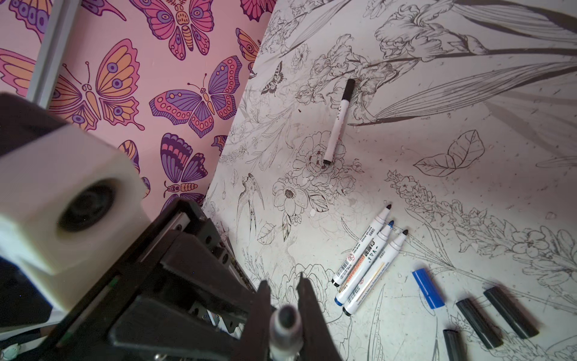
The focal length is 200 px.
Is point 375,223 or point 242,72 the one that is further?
point 242,72

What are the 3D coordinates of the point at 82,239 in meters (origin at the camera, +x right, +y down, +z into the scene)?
(-0.064, 0.019, 0.065)

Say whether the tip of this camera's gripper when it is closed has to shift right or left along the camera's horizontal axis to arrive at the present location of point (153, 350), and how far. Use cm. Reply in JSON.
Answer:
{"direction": "left", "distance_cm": 5.6}

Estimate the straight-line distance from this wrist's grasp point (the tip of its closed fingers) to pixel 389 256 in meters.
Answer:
0.195

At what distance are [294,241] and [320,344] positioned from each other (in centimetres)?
30.0

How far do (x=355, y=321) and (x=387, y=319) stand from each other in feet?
0.135

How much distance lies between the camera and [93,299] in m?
0.101

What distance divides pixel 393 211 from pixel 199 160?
588 mm

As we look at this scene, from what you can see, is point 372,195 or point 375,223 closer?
point 375,223

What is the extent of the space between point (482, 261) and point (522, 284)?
0.087 ft

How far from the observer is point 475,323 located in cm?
18.0

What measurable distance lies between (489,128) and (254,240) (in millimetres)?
392

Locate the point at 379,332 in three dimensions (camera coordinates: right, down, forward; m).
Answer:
(0.114, 0.173, 0.239)

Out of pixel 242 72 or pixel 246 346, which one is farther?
pixel 242 72

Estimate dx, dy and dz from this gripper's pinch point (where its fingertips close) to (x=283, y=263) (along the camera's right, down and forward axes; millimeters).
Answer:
(2, 96, 266)

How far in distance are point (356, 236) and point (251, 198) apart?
25.7 cm

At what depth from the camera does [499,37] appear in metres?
0.221

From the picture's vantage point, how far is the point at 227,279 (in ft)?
0.365

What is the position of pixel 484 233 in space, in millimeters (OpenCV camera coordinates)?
(196, 53, 197)

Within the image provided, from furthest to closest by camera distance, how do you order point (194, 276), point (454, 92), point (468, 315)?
1. point (454, 92)
2. point (468, 315)
3. point (194, 276)

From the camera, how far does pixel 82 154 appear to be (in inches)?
2.40

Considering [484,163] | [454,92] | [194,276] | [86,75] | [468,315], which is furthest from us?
[86,75]

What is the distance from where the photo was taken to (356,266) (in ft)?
0.862

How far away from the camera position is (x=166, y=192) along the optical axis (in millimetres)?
635

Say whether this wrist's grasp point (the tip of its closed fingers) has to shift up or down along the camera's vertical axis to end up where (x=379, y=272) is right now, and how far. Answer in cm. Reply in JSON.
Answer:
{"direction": "down", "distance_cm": 5.7}

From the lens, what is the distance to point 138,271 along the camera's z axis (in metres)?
0.108

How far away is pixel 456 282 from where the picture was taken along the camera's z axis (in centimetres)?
20.3
